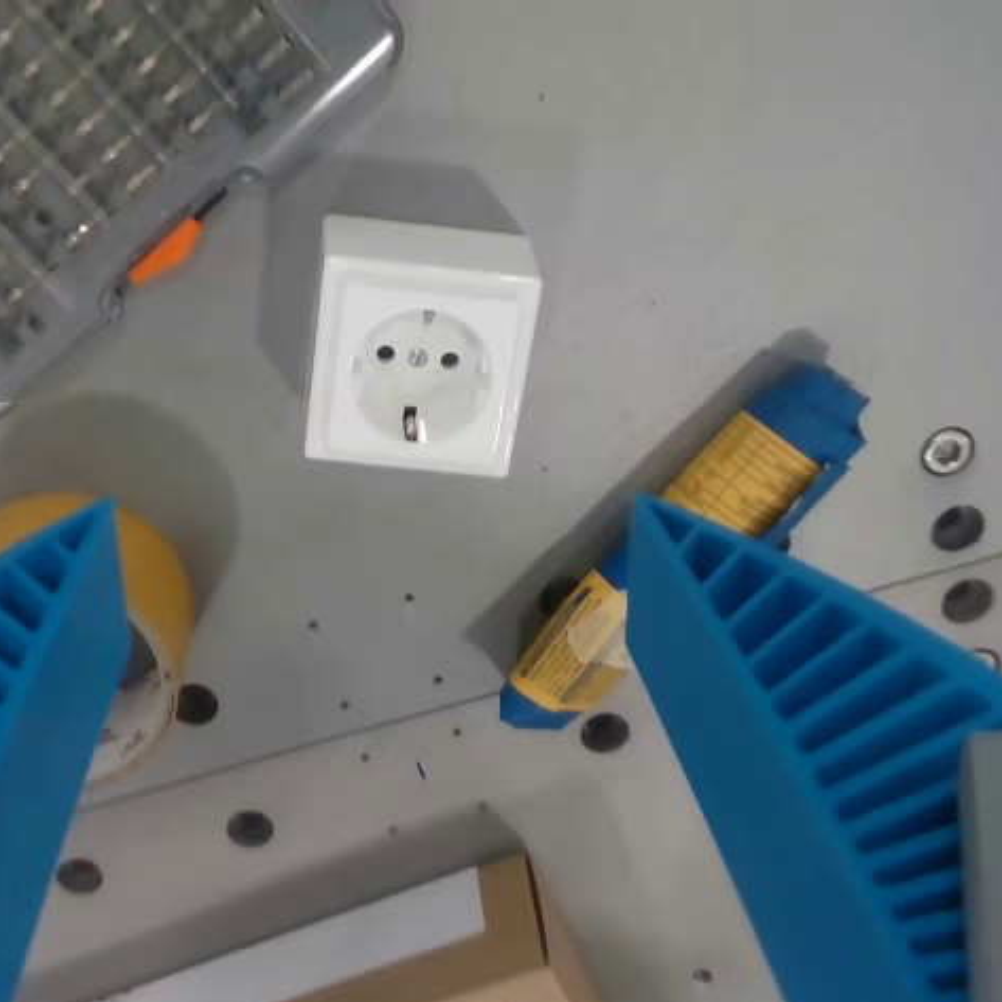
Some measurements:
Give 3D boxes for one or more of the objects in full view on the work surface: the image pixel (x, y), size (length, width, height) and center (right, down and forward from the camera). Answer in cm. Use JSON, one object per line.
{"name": "white power socket", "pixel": [422, 340], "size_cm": [6.2, 6.1, 5.1], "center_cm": [-2.6, -4.8, 38.2]}

